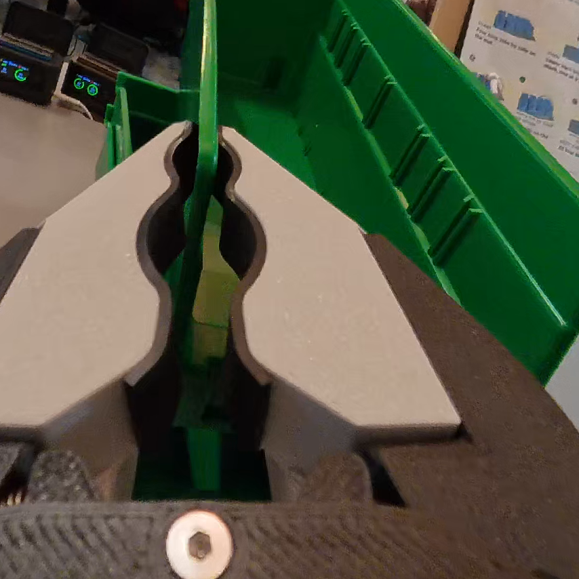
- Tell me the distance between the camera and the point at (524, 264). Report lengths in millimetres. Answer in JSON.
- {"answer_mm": 175}
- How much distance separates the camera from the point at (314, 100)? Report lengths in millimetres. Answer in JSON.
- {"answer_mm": 318}
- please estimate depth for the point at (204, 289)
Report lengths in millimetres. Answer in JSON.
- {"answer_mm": 209}
